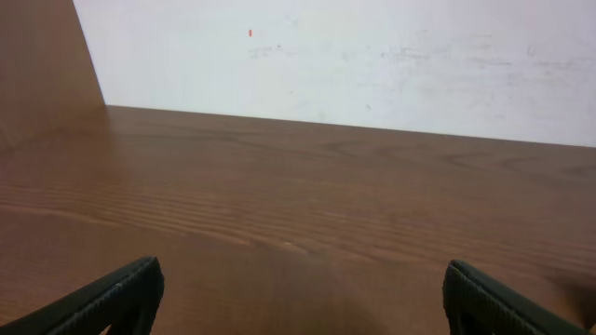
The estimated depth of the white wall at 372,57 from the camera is 534 mm.
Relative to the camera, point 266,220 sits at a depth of 367 mm.
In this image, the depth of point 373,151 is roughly 521 mm.
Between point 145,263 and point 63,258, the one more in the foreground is point 145,263.
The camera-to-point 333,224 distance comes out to 362 mm.
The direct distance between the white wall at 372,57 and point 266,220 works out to 352 mm.
